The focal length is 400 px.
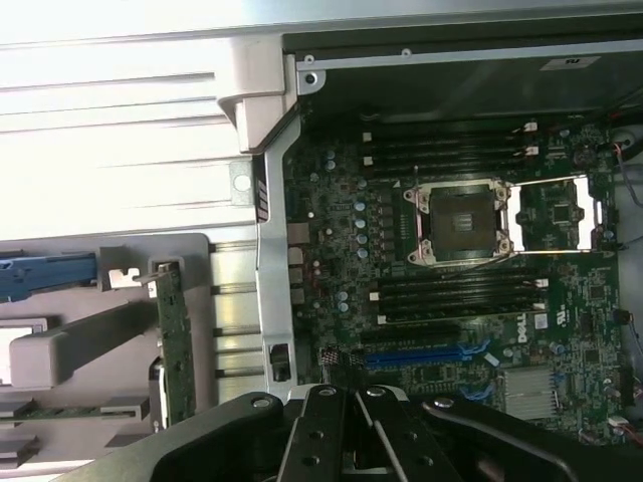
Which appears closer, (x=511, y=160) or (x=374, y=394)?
(x=374, y=394)

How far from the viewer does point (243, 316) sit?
14.69 inches

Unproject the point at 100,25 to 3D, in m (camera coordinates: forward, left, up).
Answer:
(0.363, 0.204, 0.205)

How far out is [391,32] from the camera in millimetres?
199

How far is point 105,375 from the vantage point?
1.200 ft

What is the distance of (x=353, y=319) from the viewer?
35.4 centimetres

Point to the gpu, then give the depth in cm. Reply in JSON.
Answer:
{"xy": [174, 345], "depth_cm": 30.7}

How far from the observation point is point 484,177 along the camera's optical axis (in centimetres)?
35.1

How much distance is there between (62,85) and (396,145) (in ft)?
1.033

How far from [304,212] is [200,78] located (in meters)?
0.160

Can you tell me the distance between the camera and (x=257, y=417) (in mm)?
94

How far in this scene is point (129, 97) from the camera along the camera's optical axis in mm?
366

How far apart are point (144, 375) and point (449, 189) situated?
328 millimetres

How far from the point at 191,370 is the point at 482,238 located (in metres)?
0.283

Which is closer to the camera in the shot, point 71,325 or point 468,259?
point 71,325

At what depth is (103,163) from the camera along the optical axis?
0.368 meters

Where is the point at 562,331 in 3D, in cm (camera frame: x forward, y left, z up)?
(35.8, -22.1, -7.9)

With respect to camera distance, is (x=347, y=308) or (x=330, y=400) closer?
(x=330, y=400)
